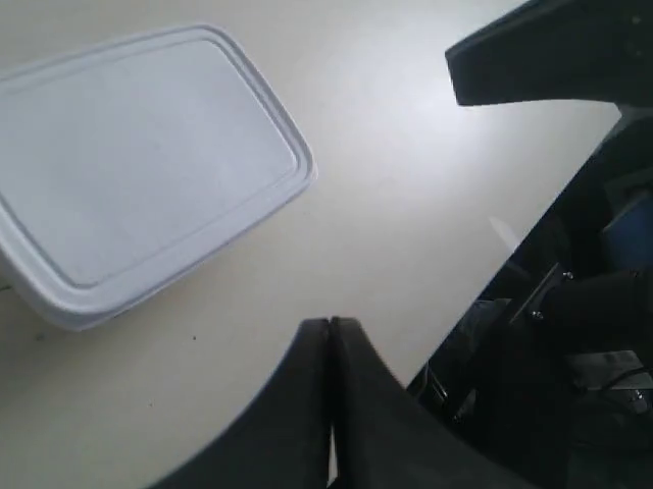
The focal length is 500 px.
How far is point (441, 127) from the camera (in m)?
0.52
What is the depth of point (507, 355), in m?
0.45
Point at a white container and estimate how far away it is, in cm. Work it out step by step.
Location: (150, 147)
Edges: (59, 59), (192, 267)
Apparent size = sqrt((192 - 59)^2 + (267 - 59)^2) = 247 px
Actual size: about 13.5 cm
Depth = focal length * actual size / apparent size = 500 * 13.5 / 247 = 27.3 cm
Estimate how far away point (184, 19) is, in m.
0.40
